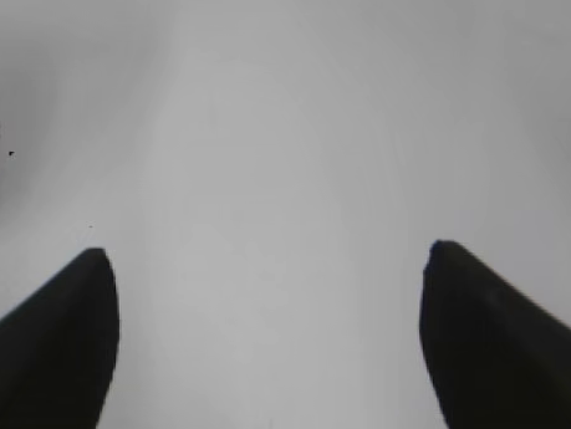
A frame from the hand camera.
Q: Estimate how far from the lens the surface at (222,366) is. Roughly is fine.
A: Looks like 0.34 metres.
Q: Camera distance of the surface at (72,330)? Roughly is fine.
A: 0.10 metres or so.
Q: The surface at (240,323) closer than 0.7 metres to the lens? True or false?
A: True
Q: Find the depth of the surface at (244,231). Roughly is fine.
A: About 0.38 metres.
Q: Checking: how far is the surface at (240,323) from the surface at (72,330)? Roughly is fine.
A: 0.26 metres or so.
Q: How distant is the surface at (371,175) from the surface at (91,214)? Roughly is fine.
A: Close to 0.18 metres.
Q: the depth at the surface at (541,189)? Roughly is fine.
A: Its depth is about 0.39 metres.
